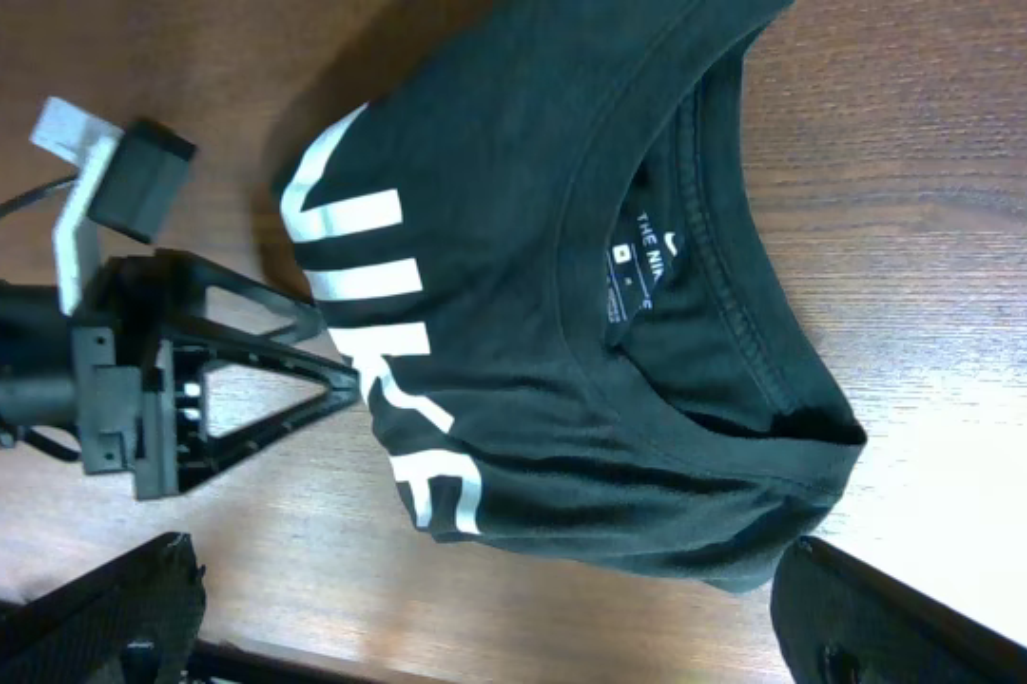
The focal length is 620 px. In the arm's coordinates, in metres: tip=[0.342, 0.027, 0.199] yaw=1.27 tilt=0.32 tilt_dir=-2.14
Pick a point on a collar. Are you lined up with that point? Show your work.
Collar: pixel (647, 285)
Going straight down, the gripper lands at: (620, 285)
Gap right in the image ≈ 0.010 m
Gap up in the image ≈ 0.000 m
Image right, in the arm's axes = (cos(yaw), sin(yaw)) = (cos(1.27), sin(1.27)) = (0.296, 0.955)
Image up, in the arm's axes = (-sin(yaw), cos(yaw)) = (-0.955, 0.296)
Move = gap right × image right + gap up × image up = 0.010 × (0.296, 0.955) + 0.000 × (-0.955, 0.296) = (0.003, 0.010) m
Target = tip + move = (0.342, 0.027) + (0.003, 0.010) = (0.345, 0.037) m
Distance to move = √(0.003² + 0.010²) = 0.010 m
Lined up (within 0.02 m)? 0.010 < 0.02, so yes
